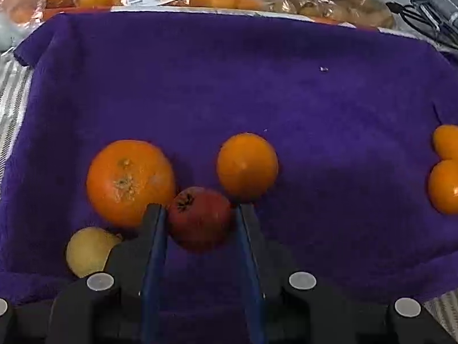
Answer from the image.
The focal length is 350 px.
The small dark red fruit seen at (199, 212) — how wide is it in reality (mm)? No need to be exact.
I'd put it at 21 mm.
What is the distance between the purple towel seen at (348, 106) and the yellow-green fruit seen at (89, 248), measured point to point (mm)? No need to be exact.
They're about 203 mm apart.
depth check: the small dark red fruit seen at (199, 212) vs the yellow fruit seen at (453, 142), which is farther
Looks like the yellow fruit.
